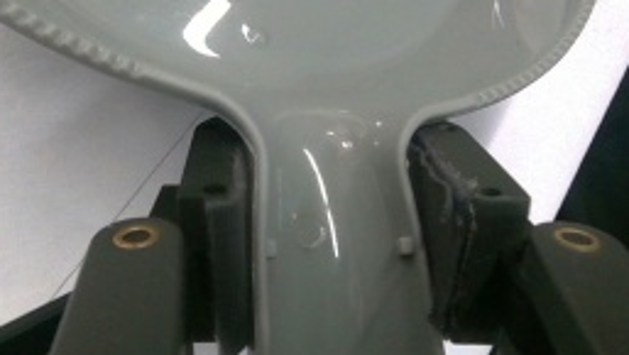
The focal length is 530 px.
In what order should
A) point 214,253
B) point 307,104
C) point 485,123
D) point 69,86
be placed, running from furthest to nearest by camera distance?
point 485,123 → point 69,86 → point 307,104 → point 214,253

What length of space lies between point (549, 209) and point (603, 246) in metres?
0.096

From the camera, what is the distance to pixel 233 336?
0.277 feet

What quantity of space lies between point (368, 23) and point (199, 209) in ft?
0.253

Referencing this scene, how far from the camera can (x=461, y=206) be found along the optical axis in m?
0.083

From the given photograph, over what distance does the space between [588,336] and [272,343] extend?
0.045 m

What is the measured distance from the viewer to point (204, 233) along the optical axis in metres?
0.081

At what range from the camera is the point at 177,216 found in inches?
3.49

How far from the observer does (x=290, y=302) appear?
8.6 cm

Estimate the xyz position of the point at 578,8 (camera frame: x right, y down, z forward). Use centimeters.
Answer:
(6.6, -4.2, 13.9)

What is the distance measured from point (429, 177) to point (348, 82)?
0.038 m

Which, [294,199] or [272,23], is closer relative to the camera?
[294,199]

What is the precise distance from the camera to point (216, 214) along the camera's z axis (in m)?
0.079

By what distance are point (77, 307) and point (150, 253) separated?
14mm

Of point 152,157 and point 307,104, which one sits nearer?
point 307,104

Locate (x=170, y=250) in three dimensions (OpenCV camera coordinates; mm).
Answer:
(-21, 11, 75)

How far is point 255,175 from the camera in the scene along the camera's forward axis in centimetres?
9.4

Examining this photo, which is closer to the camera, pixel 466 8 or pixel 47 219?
pixel 47 219

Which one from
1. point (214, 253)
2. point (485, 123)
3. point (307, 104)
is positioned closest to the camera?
point (214, 253)

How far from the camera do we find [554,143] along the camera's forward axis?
0.581 feet

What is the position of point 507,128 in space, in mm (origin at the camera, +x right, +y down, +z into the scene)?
(61, -15, 173)

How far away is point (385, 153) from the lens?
10.1 cm
